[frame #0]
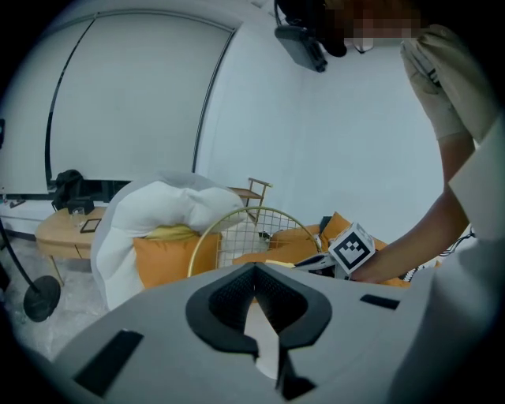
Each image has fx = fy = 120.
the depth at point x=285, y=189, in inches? 65.8
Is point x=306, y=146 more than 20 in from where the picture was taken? Yes.
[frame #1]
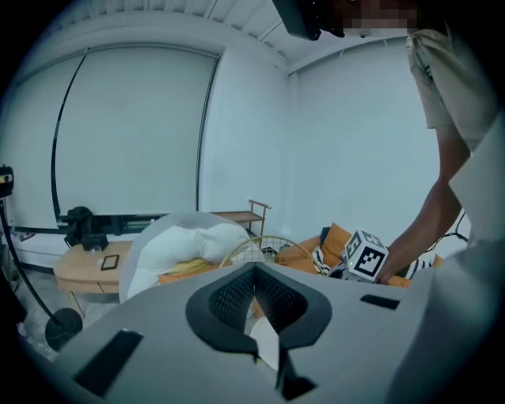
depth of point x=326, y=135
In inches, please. 45.3
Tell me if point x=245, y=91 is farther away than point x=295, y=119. No.
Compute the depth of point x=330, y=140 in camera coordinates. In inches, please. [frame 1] 44.2
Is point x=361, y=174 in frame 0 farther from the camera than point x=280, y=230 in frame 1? No.
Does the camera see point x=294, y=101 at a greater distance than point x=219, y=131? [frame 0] Yes.
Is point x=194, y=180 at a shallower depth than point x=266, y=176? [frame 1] Yes.
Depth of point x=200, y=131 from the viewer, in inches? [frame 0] 38.7
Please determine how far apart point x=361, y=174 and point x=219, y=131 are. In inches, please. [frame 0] 54.1
